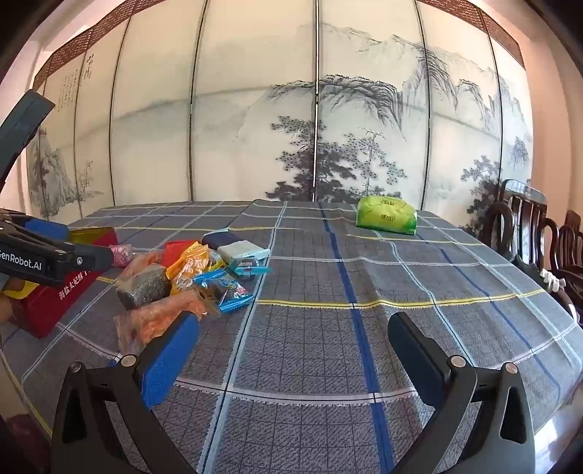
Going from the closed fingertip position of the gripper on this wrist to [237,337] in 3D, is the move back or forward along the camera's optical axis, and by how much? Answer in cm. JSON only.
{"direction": "forward", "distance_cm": 5.1}

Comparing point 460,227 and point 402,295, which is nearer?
point 402,295

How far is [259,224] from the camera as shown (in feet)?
1.545

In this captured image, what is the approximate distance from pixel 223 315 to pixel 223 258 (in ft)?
0.384

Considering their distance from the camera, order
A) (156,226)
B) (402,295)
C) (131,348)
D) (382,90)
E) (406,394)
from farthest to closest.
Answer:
(382,90), (156,226), (402,295), (131,348), (406,394)

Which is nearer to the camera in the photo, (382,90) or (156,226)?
(156,226)

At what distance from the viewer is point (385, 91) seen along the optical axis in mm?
661

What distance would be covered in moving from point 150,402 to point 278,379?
0.108 metres

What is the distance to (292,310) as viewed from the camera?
0.218 meters

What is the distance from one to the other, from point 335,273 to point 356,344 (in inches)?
4.89

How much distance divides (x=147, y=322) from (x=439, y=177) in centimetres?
108.0

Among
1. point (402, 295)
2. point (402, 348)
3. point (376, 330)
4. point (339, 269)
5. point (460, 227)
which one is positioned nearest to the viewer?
point (402, 348)

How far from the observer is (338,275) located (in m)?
0.284

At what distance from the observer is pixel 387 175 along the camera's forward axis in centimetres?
80.2

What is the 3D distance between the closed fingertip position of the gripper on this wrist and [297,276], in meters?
0.151

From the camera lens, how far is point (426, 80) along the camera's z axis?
62.8 cm

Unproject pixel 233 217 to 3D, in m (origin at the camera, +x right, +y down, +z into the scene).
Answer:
(-0.139, -0.072, 0.522)

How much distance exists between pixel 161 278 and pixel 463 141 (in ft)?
3.854

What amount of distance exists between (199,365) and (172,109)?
3.150 feet

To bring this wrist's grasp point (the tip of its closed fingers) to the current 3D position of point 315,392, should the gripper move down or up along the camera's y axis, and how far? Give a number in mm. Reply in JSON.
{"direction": "down", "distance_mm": 64}

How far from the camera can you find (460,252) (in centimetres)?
35.8

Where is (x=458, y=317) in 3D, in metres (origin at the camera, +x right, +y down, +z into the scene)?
(0.187, 0.078, 0.193)

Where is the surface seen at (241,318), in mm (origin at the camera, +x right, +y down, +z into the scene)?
(-48, 68, 204)

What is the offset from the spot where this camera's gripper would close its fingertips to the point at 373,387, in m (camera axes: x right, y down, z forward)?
(0.058, 0.065, 0.003)

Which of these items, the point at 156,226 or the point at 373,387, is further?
the point at 156,226

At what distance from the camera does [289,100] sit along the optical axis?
2.252ft

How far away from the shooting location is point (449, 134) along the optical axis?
2.351 feet
